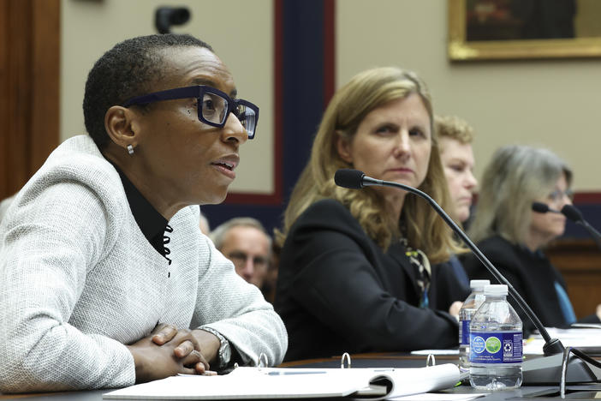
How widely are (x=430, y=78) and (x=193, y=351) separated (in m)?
8.26

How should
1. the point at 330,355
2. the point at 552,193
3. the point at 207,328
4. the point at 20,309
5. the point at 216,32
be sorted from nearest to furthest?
1. the point at 20,309
2. the point at 207,328
3. the point at 330,355
4. the point at 552,193
5. the point at 216,32

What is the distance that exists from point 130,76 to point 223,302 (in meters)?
0.77

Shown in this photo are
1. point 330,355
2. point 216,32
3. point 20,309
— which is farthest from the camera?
point 216,32

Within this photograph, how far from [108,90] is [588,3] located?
7945 mm

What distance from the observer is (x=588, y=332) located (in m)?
5.96

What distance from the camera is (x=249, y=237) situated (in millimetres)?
9969

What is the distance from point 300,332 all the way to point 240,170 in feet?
19.2

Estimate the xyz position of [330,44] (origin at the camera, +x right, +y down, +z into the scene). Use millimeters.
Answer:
(188, -961, 11547)

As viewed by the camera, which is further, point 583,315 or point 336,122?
point 583,315

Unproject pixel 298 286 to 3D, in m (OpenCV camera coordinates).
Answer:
(-0.01, 0.24, 5.20)

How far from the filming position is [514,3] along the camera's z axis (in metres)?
11.5

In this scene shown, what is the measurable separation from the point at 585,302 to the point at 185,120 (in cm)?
777

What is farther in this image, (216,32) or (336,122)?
(216,32)

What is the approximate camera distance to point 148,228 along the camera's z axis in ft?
11.9

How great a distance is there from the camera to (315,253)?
5254mm

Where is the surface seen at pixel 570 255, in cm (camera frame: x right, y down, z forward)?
(160, 33, 1107)

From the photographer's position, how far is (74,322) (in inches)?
129

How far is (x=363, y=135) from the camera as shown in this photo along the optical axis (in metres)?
5.87

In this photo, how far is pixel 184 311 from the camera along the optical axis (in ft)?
12.7

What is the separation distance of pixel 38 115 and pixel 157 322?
616cm

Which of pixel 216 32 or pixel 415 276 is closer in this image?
pixel 415 276

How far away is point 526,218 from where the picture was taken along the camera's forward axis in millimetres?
8422
